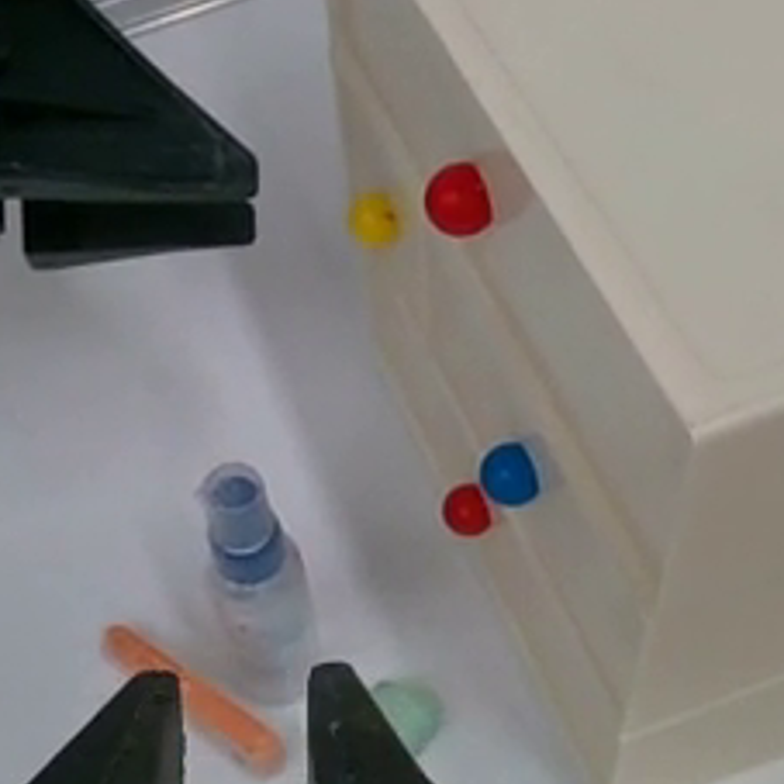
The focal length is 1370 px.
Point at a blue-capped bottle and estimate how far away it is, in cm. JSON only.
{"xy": [260, 581], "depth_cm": 42.8}
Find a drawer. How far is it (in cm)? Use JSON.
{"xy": [581, 547], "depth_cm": 37.5}
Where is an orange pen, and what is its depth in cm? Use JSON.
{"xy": [212, 709], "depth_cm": 49.1}
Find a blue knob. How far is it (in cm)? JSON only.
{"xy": [505, 474], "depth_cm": 39.9}
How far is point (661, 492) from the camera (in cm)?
29.3
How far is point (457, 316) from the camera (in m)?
0.420
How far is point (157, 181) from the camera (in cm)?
39.8
